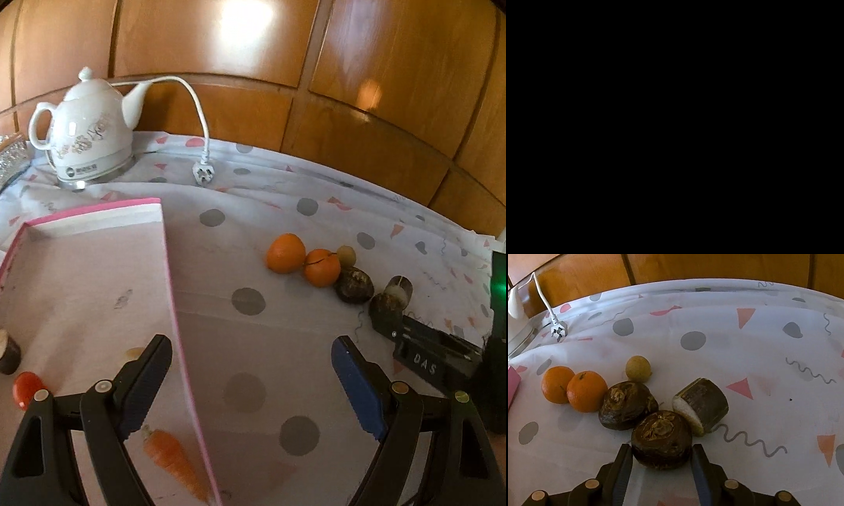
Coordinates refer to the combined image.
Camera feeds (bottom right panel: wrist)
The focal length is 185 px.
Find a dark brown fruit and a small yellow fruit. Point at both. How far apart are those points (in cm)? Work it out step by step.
Dark brown fruit: pixel (627, 404), depth ≈ 13.5 cm
Small yellow fruit: pixel (638, 368), depth ≈ 17.0 cm
Gap in the image plane ≈ 3.2 cm
Depth gap = 17.0 - 13.5 = 3.5 cm
Total distance = sqrt(gap in the image plane^2 + depth gap^2) = sqrt(3.2^2 + 3.5^2) = 4.7 cm
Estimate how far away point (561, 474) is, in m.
0.126
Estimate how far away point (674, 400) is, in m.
0.128
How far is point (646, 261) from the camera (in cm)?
29.1
